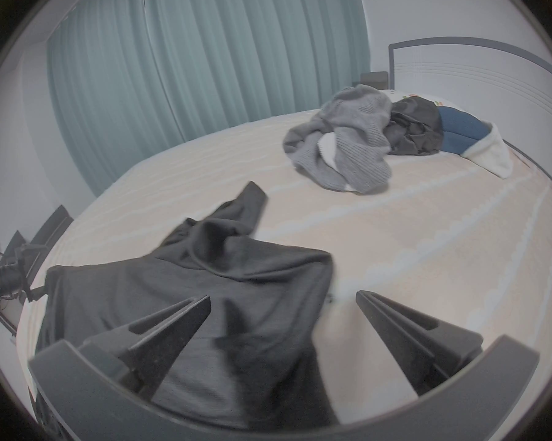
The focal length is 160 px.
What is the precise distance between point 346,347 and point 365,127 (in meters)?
0.214

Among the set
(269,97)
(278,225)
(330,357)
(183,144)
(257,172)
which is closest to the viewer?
(330,357)

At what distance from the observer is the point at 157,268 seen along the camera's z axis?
0.449 ft

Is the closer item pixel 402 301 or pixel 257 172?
pixel 402 301

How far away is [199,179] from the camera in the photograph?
30.8 centimetres

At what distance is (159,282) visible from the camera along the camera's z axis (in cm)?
12.5

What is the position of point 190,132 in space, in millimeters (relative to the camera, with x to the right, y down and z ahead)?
(-739, -752, 1162)

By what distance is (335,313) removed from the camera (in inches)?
3.63

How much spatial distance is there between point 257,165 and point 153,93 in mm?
1479

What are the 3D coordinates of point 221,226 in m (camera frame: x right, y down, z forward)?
(-0.045, 0.005, 0.129)

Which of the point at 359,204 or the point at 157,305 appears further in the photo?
the point at 359,204

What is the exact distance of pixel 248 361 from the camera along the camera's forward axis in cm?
7.3

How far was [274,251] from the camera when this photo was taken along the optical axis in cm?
11.9

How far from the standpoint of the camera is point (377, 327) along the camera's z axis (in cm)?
6.5

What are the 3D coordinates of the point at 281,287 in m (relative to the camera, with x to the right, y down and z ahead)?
(0.004, 0.047, 0.107)

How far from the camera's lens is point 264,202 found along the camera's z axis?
188 mm

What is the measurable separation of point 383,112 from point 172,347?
32.4 cm

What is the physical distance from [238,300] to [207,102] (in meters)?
1.447

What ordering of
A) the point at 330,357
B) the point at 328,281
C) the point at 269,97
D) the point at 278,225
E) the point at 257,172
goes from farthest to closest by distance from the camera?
1. the point at 269,97
2. the point at 257,172
3. the point at 278,225
4. the point at 328,281
5. the point at 330,357

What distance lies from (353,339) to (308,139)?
271mm

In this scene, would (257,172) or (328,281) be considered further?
(257,172)

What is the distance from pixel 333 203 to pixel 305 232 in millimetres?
53

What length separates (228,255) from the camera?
124 millimetres
